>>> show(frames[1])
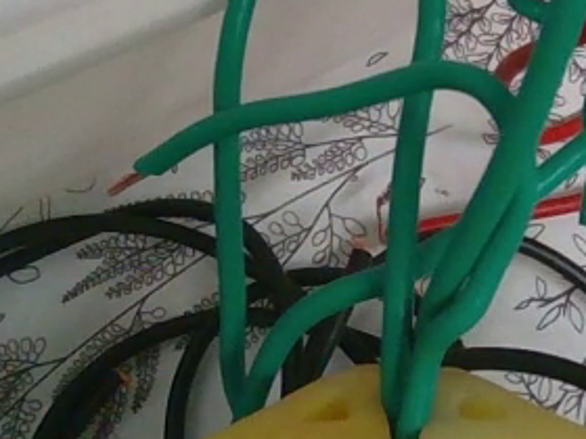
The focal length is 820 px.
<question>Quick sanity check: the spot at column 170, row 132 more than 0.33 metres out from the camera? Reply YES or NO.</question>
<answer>NO.</answer>
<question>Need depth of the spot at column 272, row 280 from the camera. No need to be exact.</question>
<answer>0.14 metres.</answer>
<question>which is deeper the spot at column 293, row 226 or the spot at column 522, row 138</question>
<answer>The spot at column 293, row 226.</answer>
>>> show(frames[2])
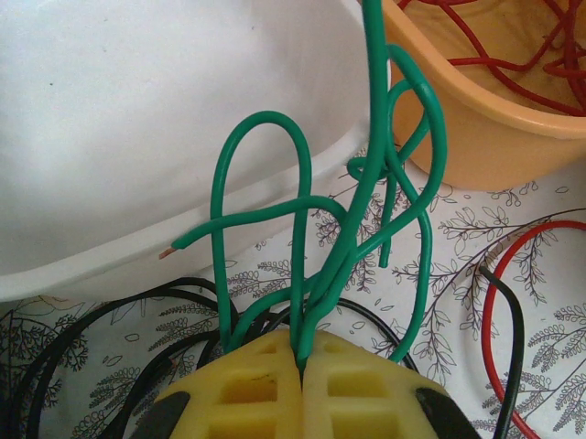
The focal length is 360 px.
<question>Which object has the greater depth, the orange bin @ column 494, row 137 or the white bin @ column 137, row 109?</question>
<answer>The white bin.</answer>
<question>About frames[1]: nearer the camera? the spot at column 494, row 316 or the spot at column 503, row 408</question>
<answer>The spot at column 503, row 408.</answer>
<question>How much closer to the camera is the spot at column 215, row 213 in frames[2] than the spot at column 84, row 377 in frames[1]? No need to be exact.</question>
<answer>0.05 metres.</answer>
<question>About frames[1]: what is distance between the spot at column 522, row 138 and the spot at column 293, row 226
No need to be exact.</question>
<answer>0.09 metres.</answer>
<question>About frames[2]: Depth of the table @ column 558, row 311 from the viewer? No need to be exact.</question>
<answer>0.15 metres.</answer>
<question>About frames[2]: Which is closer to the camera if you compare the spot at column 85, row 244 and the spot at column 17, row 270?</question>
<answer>The spot at column 17, row 270.</answer>
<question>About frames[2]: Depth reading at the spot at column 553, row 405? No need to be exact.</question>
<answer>0.13 metres.</answer>
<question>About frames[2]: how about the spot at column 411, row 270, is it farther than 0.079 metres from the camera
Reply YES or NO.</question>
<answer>YES.</answer>
